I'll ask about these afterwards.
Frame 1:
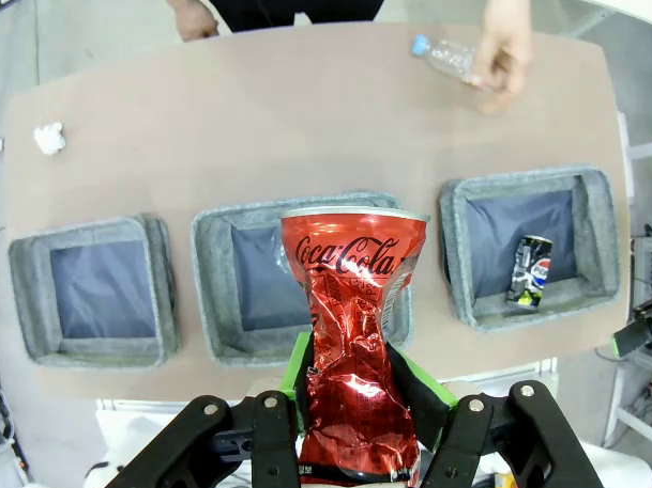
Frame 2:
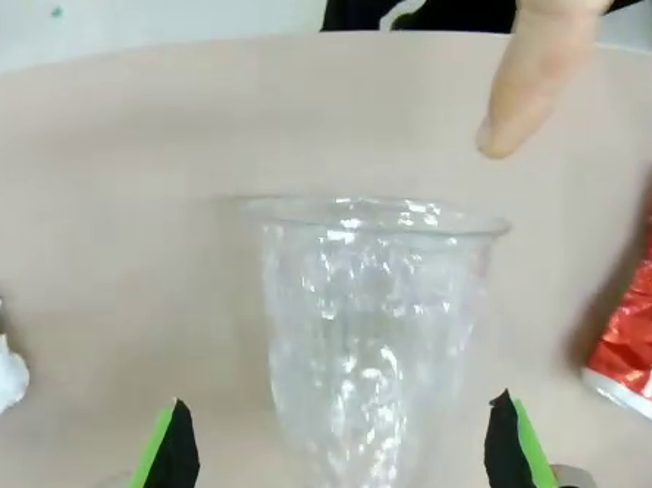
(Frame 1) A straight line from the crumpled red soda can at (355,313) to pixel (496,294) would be 527 mm long.
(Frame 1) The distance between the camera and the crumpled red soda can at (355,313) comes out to 132 mm.
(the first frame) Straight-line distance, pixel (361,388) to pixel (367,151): 491 mm.
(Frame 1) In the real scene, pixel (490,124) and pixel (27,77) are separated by 2027 mm, point to point.
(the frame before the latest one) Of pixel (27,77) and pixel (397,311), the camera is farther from pixel (27,77).
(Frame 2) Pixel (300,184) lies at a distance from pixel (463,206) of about 73 mm.
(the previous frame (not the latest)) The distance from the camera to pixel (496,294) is 584 mm.
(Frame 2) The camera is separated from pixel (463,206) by 233 mm.
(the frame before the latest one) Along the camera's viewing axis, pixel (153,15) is 1386 mm out.
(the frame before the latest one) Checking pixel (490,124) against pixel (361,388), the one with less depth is pixel (361,388).
